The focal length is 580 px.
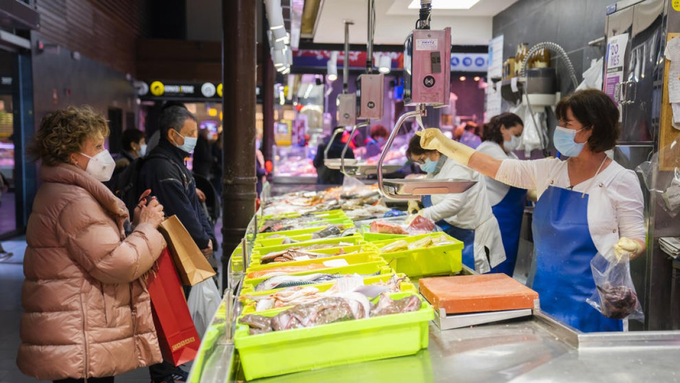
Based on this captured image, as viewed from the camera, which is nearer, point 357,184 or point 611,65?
point 611,65

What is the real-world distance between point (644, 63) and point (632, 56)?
0.16 meters

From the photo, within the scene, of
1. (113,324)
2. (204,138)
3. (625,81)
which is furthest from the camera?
(204,138)

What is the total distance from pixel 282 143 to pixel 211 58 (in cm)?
319

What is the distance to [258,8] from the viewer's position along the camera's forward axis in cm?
1466

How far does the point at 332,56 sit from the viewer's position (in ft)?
34.9

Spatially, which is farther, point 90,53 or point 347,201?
point 90,53

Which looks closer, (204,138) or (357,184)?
(357,184)

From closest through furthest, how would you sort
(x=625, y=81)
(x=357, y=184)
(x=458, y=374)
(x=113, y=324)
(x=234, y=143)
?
(x=458, y=374), (x=113, y=324), (x=625, y=81), (x=234, y=143), (x=357, y=184)

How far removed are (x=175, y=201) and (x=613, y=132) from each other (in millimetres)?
2521

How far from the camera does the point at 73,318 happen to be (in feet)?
8.25

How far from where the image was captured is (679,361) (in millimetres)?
1834

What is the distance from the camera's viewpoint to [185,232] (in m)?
2.97

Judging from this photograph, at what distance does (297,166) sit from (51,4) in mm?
5330

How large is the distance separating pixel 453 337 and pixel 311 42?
857 cm

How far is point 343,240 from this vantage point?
317 centimetres

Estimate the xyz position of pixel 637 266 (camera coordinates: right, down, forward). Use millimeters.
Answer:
(1971, 499, 3867)

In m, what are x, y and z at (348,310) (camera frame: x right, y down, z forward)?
(0.02, 0.36, 1.77)

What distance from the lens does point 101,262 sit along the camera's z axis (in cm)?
249

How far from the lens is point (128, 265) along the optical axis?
8.39 feet

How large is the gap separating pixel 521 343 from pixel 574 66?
4283 mm

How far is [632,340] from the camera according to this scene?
6.44ft

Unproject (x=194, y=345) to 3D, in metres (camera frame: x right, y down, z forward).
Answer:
(-0.72, 0.77, 2.90)
